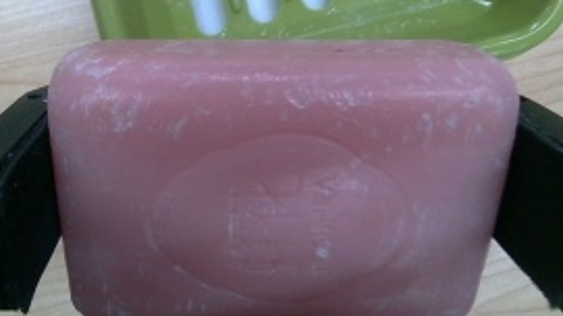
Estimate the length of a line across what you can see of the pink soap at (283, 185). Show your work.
Real span ≈ 7.7 cm
Edges: (57, 185), (501, 185)
Apparent span = 501 − 57 = 444 px
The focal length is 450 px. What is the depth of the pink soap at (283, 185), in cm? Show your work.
Distance = focal length × real span ÷ apparent span = 450 × 7.7 ÷ 444 = 7.8 cm
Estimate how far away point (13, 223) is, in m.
0.070
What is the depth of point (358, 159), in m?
0.073
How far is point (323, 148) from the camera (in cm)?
7.2
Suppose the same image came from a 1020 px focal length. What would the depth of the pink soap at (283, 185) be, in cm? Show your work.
Distance = focal length × real span ÷ apparent span = 1020 × 7.7 ÷ 444 = 17.7 cm
